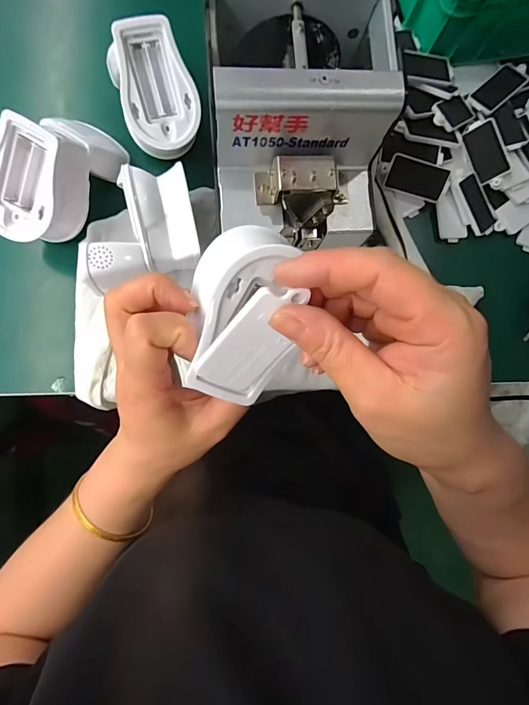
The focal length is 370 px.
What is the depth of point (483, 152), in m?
0.380
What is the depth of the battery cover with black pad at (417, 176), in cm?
37.2
